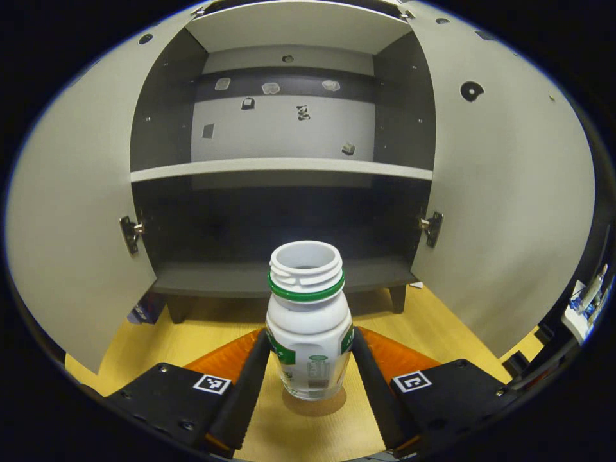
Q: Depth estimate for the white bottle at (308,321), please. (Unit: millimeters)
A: 89 mm, roughly.
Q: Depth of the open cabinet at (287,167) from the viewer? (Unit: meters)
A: That's 0.223 m.
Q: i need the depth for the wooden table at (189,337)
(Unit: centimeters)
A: It's about 28.3 cm away.
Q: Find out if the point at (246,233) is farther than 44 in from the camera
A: no
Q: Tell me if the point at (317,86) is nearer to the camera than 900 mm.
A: yes
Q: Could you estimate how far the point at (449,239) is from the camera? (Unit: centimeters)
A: 23.9 cm or so.
